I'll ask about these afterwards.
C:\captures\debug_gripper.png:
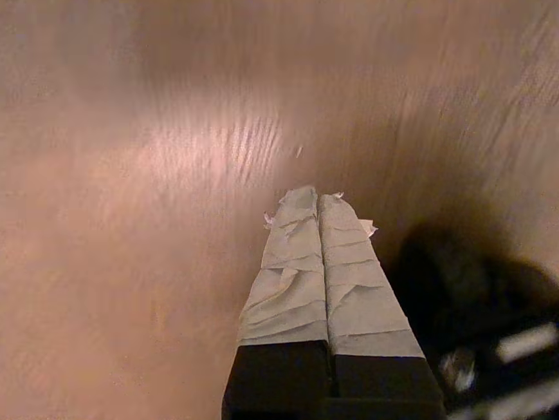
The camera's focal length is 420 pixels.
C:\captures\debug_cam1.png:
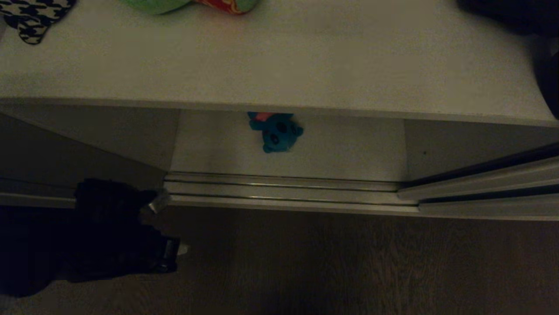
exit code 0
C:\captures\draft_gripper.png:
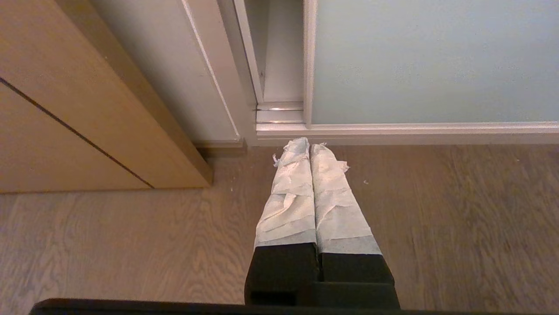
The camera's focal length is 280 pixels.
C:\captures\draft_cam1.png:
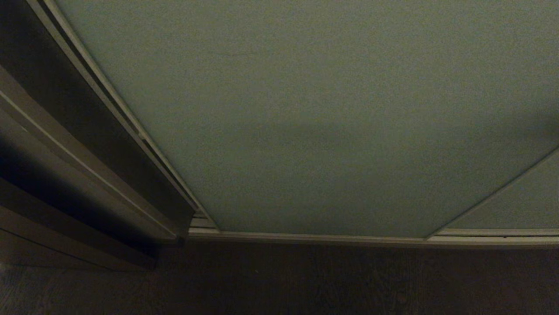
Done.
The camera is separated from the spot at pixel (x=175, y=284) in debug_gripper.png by 53 cm.
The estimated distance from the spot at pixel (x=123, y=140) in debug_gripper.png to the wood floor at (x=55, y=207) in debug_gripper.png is 10 cm.
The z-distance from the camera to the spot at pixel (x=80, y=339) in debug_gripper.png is 53 cm.
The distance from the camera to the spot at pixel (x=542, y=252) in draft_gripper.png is 66 cm.
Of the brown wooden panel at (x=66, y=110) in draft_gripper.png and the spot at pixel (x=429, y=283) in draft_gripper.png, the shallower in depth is the brown wooden panel at (x=66, y=110) in draft_gripper.png.
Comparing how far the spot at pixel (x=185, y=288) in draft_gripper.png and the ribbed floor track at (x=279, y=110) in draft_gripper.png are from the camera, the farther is the ribbed floor track at (x=279, y=110) in draft_gripper.png.
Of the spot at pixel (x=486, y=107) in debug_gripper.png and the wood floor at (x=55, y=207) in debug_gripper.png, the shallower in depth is the wood floor at (x=55, y=207) in debug_gripper.png.
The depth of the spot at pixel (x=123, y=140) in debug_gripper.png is 38 cm.
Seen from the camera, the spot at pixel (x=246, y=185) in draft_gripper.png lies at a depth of 77 cm.
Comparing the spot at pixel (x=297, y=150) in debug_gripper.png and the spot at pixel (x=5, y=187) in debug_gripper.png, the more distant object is the spot at pixel (x=297, y=150) in debug_gripper.png.
